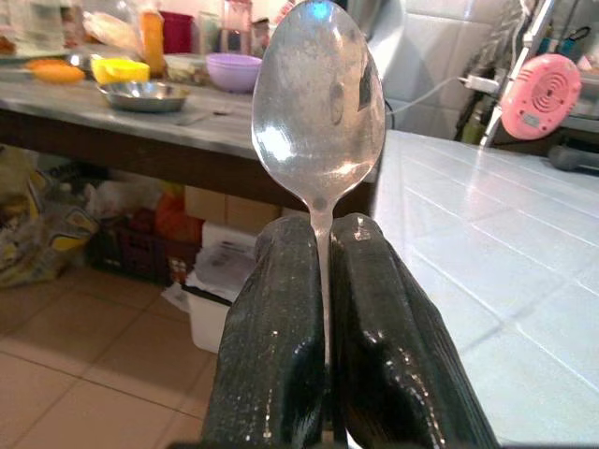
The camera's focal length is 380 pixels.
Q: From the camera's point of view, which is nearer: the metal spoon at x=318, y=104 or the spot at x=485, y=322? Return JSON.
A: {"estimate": "metal spoon at x=318, y=104"}
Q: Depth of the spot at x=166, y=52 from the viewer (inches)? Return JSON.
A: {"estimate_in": 45.9}
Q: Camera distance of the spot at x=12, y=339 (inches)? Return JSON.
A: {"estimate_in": 41.9}
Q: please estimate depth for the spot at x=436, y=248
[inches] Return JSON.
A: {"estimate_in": 13.6}
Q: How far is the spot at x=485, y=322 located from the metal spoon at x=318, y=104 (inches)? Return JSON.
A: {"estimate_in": 8.2}
